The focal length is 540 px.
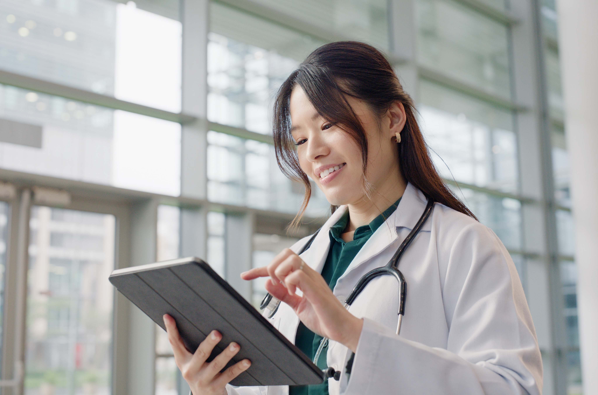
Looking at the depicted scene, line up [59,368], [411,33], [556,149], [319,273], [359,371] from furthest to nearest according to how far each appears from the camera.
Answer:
[556,149] > [411,33] > [59,368] > [319,273] > [359,371]

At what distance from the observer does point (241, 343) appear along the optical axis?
93 cm

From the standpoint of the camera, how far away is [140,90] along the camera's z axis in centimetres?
378

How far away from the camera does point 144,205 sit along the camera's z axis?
3697mm

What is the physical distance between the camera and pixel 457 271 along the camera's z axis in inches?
38.4

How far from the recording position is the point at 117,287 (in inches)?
40.0

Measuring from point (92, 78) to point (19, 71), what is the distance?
445 millimetres

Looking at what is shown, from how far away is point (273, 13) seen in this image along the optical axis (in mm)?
4410

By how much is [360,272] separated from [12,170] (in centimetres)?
263

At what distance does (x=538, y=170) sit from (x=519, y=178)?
0.73 feet

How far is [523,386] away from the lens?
0.84m

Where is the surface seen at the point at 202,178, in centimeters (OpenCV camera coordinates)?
(-68, -14, 381)

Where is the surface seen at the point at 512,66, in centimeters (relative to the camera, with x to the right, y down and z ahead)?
(257, -157, 646)

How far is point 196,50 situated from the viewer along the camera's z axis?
13.0 feet

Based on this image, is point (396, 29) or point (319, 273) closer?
point (319, 273)

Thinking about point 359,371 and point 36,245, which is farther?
point 36,245

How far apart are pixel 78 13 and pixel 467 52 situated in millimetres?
4112

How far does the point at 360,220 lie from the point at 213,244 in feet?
9.53

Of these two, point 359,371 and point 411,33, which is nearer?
point 359,371

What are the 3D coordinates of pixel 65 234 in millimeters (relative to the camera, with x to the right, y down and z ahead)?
(-1471, 232, 3383)

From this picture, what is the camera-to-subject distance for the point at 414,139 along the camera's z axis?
1252 mm

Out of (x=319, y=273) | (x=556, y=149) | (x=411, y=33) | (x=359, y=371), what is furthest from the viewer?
(x=556, y=149)

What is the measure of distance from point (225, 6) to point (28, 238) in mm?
2310
